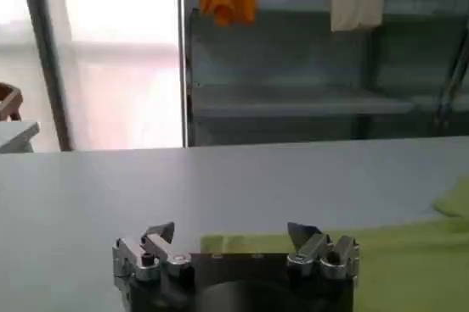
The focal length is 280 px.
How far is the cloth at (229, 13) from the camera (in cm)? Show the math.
Real span ≈ 17.0 cm
Endpoints: (202, 13), (254, 13)
Span in pixels = 254 - 202 = 52 px
Distance from the camera = focal length * real span / span in pixels = 280 * 17.0 / 52 = 91.5 cm
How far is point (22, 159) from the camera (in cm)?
44.6
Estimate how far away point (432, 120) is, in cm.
107.4
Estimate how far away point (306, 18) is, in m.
1.295
